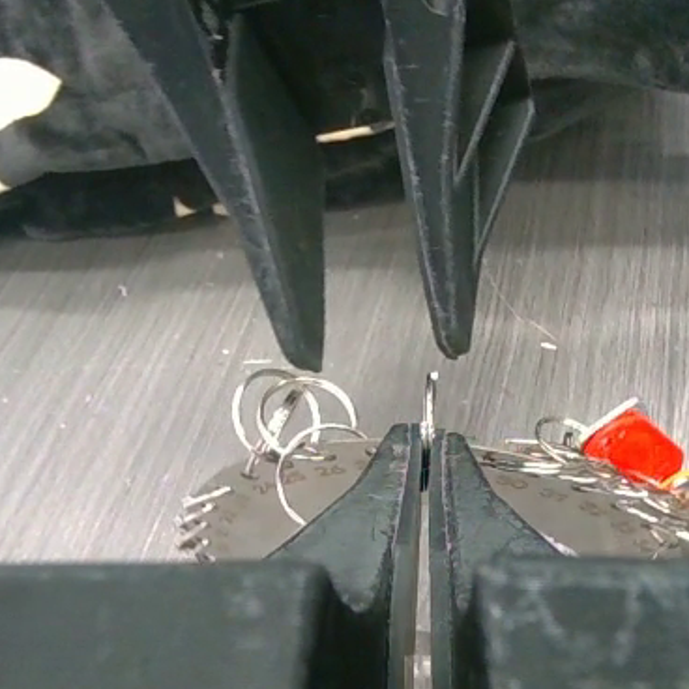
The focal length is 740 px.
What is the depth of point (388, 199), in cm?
48.6
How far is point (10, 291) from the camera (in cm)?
53.3
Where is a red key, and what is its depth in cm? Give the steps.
Pixel: (628, 440)
Opposite edges: (604, 420), (661, 482)
Apparent size = √((661 - 604)² + (482 - 420)²) = 84 px
True size ≈ 2.0 cm
Depth = focal length · true size / apparent size = 740 · 2.0 / 84 = 17.6 cm
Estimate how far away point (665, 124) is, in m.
0.47
